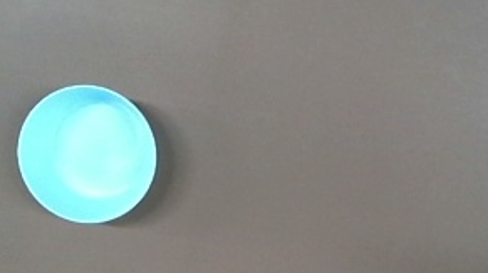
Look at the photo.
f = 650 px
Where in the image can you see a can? not in the image
